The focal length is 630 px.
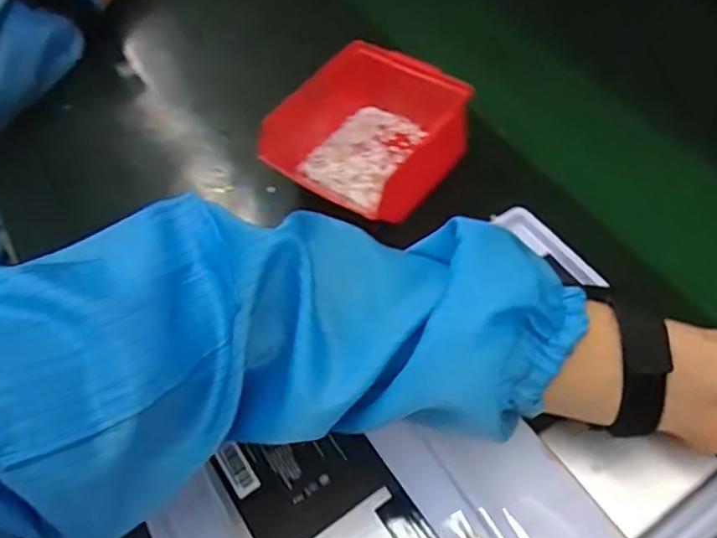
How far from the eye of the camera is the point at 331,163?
1.760ft

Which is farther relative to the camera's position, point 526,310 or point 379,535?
point 379,535

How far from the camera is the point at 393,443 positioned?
367 millimetres

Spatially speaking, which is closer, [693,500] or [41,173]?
[693,500]

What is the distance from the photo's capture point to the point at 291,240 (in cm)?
29.0

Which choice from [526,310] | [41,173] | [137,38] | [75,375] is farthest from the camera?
[137,38]

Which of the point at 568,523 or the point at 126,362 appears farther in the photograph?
the point at 568,523

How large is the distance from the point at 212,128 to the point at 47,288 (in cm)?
40.1

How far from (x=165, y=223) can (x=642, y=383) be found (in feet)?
0.790

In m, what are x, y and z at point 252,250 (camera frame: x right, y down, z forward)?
(-0.046, -0.008, 0.287)

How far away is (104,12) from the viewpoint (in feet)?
2.380

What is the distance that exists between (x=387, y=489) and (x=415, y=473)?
0.022 metres

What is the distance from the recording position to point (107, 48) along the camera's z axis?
0.715 meters

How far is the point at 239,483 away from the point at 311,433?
108mm

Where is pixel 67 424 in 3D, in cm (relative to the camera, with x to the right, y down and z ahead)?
(-10.6, 5.7, 24.4)

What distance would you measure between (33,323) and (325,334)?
120 millimetres

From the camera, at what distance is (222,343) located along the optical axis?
0.304m

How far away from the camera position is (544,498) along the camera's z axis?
0.354 metres

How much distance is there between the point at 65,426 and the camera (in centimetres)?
24.3

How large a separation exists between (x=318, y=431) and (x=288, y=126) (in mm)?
274

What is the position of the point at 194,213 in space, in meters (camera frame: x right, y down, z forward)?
(-0.077, -0.026, 0.311)

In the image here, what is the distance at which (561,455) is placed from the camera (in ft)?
1.192

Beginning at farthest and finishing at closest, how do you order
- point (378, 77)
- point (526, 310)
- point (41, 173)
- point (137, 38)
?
point (137, 38), point (41, 173), point (378, 77), point (526, 310)
